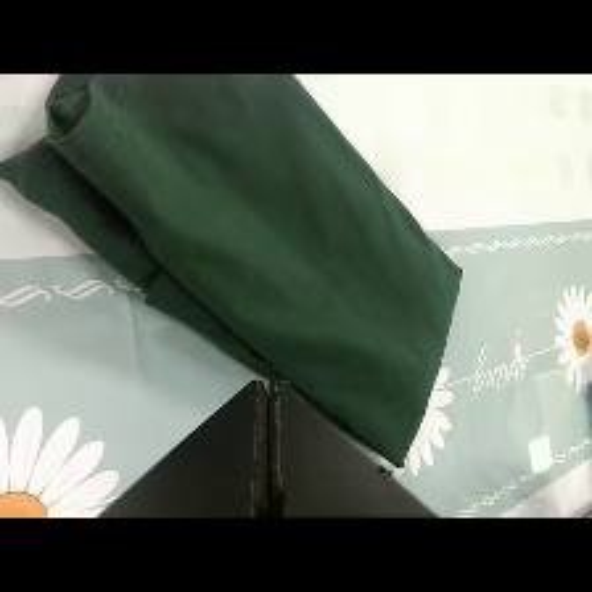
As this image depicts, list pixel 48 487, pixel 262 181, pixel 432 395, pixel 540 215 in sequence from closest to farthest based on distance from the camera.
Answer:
1. pixel 48 487
2. pixel 262 181
3. pixel 432 395
4. pixel 540 215

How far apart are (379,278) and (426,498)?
0.18m

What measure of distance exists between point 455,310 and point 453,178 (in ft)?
0.39

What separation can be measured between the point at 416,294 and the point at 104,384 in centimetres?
24.2

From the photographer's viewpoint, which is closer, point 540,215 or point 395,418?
point 395,418

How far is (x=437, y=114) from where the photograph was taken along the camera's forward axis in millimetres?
553

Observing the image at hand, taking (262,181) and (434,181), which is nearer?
(262,181)

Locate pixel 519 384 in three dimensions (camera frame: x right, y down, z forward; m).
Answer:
(0.230, 0.074, 0.600)

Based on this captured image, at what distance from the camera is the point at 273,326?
1.278ft

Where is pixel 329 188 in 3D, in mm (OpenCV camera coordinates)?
(35, -78, 422)

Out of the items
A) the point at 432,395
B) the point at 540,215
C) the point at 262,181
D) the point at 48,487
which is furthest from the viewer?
the point at 540,215

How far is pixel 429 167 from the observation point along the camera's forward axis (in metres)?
0.54

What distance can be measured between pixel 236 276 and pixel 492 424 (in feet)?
1.03

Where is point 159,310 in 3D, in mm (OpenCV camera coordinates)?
(-67, 2, 367)

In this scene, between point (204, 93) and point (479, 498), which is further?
point (479, 498)

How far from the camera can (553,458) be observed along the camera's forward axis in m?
0.63

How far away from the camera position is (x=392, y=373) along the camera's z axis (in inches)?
17.57

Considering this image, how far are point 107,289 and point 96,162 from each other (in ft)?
0.22

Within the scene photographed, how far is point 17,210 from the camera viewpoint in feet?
1.05

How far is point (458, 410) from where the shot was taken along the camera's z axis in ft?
1.76

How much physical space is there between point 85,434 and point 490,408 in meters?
0.37

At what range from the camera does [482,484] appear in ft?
1.80

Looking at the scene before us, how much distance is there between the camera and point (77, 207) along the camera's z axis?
33.7 cm
